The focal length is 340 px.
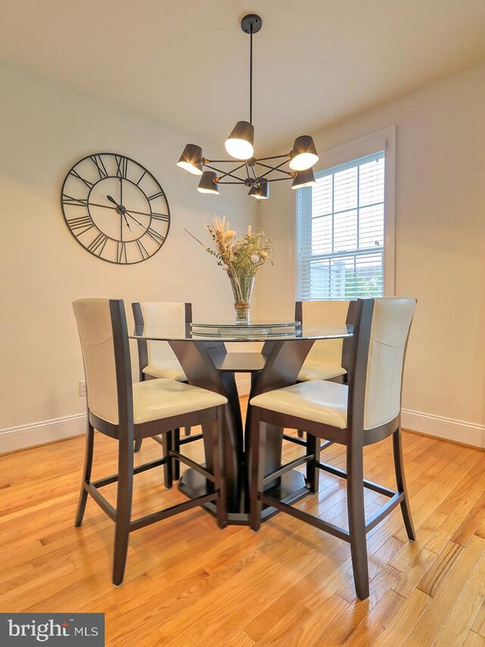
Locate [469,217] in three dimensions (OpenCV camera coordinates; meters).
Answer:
(1.60, -0.75, 2.43)

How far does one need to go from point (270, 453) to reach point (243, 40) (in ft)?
8.05

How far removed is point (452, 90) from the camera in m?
2.47

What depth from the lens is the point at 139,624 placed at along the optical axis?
1093 mm

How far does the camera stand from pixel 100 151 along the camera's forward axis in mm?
2750

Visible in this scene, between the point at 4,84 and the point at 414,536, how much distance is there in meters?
3.55

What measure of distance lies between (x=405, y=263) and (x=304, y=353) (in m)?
1.53

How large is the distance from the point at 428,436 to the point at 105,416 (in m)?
2.40

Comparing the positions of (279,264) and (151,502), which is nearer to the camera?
(151,502)

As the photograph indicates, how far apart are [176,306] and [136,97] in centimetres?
168

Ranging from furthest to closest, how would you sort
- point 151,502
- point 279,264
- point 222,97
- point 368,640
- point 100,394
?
point 279,264
point 222,97
point 151,502
point 100,394
point 368,640

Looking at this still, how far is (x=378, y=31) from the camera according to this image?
6.77ft

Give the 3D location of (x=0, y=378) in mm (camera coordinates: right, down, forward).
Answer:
(-1675, 383, 2383)

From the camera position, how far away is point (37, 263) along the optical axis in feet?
8.22

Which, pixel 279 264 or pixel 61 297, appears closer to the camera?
pixel 61 297

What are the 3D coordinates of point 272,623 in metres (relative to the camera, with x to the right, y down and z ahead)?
(0.10, 0.95, 1.10)

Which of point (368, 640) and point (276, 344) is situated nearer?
point (368, 640)

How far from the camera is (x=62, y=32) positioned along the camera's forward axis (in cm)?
207

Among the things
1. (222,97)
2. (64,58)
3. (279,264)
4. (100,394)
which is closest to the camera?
(100,394)

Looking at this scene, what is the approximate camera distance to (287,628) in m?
1.08

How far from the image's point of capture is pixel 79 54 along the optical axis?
225 cm

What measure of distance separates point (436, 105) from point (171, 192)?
2.22 m

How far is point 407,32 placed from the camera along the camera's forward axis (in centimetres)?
208
